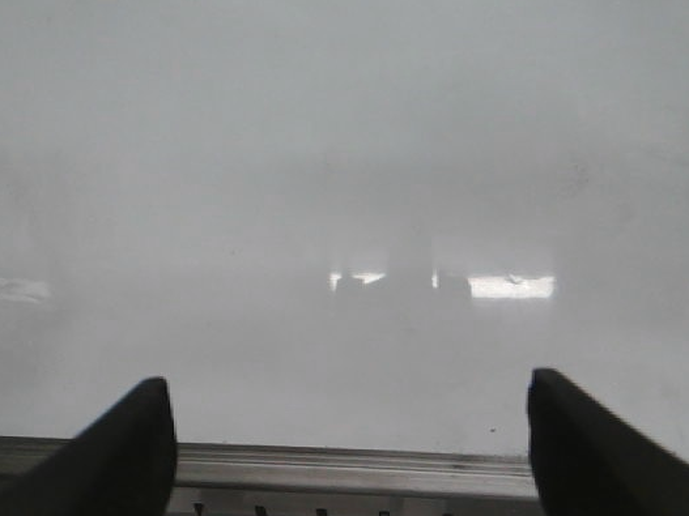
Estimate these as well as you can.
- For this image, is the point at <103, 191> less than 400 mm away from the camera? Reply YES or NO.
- YES
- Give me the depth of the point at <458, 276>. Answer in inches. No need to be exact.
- Approximately 12 in
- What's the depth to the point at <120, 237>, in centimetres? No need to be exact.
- Approximately 31 cm
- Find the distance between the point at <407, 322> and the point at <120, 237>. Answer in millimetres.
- Approximately 142 mm
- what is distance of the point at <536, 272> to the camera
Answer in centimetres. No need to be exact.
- Approximately 29 cm
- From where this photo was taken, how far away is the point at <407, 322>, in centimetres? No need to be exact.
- Approximately 30 cm
